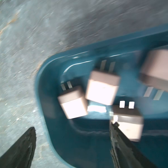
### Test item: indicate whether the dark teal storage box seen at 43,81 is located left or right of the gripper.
left

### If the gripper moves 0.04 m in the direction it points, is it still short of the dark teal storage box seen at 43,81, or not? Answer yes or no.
yes

